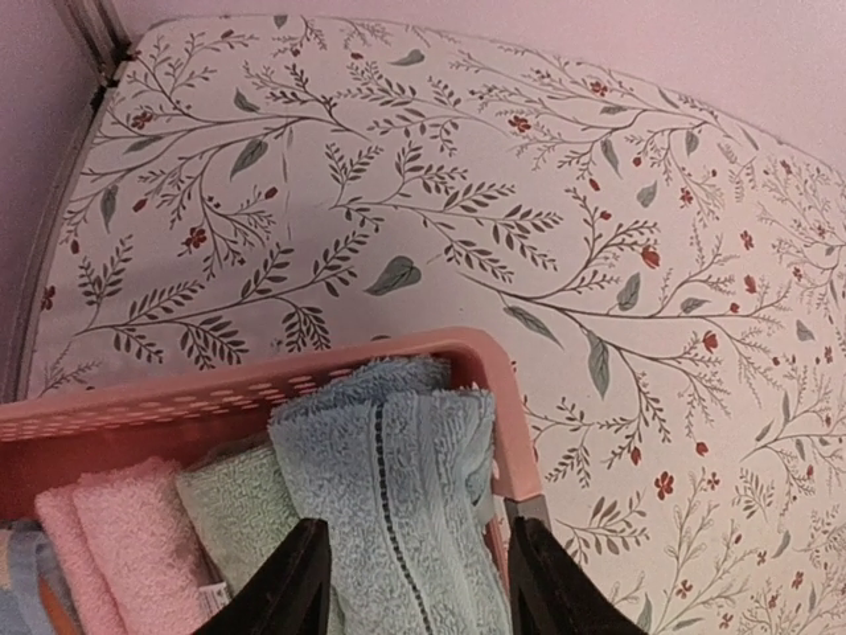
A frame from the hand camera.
**What's the offset between my fingertips and the pink towel located at [136, 525], per axis of my own frame?**
left 11.6 cm, down 5.5 cm, forward 3.1 cm

**left/right distance from the fingertips to the blue towel located at [386, 466]**
left 1.1 cm

**Along the gripper's pointing direction, how far is the fingertip plane from the blue towel located at [386, 466]?**
4.0 cm

